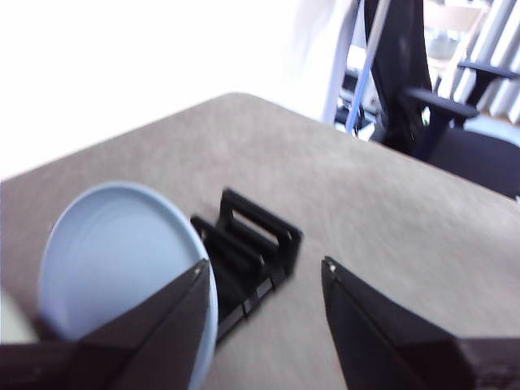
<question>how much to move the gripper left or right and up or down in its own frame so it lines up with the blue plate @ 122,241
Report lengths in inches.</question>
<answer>left by 5.0 in, then down by 3.1 in</answer>
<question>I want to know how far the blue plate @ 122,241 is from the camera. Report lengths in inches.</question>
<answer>12.7 in</answer>
